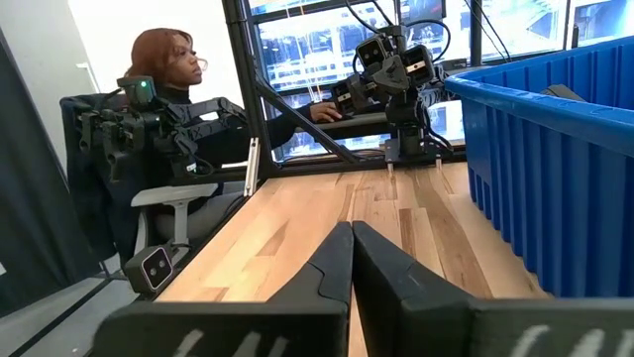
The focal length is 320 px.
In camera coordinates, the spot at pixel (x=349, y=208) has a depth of 58 cm.
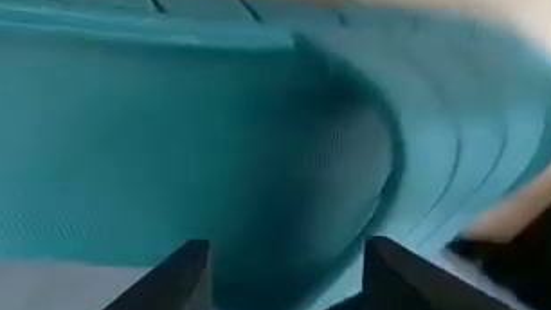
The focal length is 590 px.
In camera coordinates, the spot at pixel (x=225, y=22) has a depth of 14 cm.
